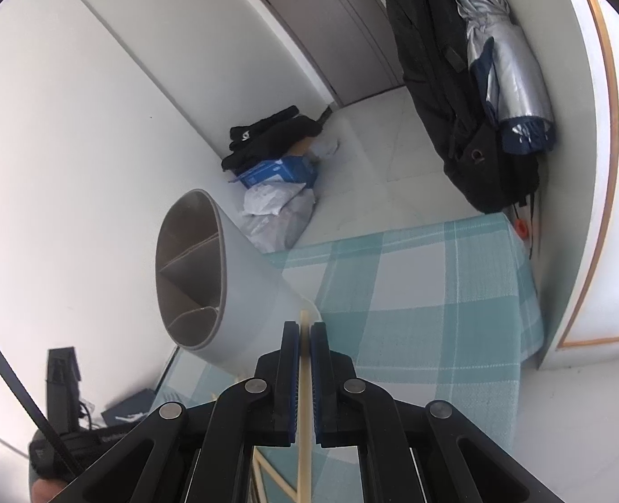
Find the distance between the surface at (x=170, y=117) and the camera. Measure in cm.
111.0
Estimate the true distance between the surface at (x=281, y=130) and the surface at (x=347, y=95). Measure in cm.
131.3
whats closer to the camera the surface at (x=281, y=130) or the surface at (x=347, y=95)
surface at (x=281, y=130)
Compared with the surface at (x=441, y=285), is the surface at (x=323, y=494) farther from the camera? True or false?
False.
